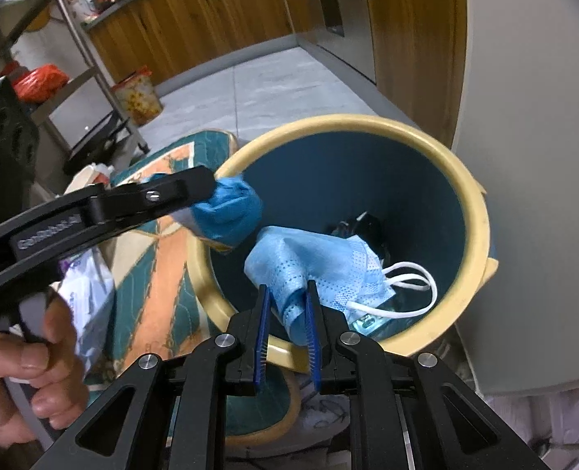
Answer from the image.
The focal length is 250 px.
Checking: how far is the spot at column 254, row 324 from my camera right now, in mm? Close to 90 millimeters.
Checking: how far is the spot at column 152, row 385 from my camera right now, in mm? Close to 56 millimeters.
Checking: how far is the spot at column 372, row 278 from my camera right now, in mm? Close to 134 millimeters.
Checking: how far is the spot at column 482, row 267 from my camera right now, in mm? Close to 134 millimeters.
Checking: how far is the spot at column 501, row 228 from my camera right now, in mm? Close to 194 millimeters.
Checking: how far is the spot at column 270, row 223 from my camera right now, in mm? Close to 321 millimeters.
